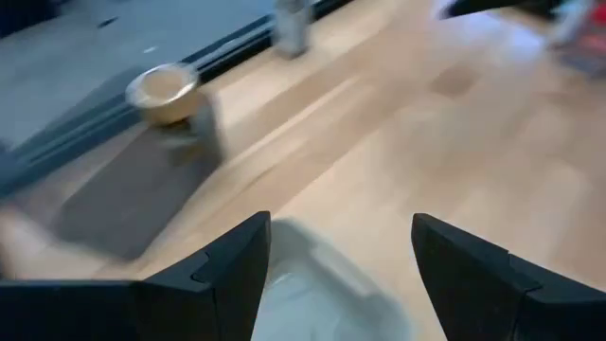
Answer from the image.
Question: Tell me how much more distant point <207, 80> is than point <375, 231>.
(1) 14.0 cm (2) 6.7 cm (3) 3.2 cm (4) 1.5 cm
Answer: 1

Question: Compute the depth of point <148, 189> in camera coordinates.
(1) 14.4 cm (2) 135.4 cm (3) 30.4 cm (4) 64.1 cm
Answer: 3

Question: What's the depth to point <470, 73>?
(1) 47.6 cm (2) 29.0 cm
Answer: 1

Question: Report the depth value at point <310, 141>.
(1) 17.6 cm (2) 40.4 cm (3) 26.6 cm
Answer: 2

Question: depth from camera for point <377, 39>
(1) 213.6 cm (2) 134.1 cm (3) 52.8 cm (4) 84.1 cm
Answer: 3

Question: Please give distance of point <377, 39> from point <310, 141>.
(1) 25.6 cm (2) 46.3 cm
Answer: 1

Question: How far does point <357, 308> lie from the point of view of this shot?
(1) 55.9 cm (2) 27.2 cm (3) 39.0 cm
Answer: 2

